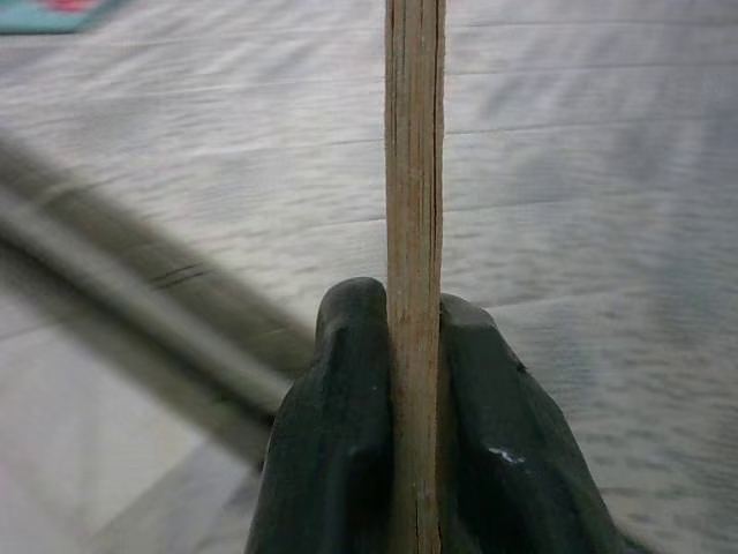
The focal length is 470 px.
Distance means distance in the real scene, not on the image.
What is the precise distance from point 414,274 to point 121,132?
1.494 ft

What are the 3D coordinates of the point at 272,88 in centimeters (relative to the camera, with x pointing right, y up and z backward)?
(-10.3, 19.5, -47.5)

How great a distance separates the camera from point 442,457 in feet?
0.214

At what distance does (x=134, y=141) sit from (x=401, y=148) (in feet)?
1.415

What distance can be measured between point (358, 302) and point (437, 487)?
1.22 inches

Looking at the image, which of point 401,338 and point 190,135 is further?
point 190,135

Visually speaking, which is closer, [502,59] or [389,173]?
[389,173]

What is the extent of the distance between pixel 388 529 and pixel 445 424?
1.5 centimetres

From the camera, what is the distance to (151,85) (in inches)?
18.55

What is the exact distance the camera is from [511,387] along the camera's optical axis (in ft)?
0.205

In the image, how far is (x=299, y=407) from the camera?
61 millimetres

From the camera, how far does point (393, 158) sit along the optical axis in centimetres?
7.2

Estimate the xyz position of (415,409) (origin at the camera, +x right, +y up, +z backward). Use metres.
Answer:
(0.006, -0.019, -0.068)

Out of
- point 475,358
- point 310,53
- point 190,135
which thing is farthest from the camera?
point 310,53

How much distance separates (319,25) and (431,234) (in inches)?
21.86

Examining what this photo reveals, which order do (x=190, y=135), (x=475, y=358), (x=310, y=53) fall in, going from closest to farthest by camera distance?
(x=475, y=358), (x=190, y=135), (x=310, y=53)

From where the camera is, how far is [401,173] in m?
0.071

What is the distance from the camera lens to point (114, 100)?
1.503 ft

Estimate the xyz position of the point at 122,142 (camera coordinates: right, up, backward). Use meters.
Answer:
(-0.230, 0.124, -0.423)

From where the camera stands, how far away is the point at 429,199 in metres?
0.070

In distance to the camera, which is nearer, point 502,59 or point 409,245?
point 409,245

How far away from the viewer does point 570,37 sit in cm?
56.3

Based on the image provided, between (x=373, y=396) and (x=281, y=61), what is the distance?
515 mm
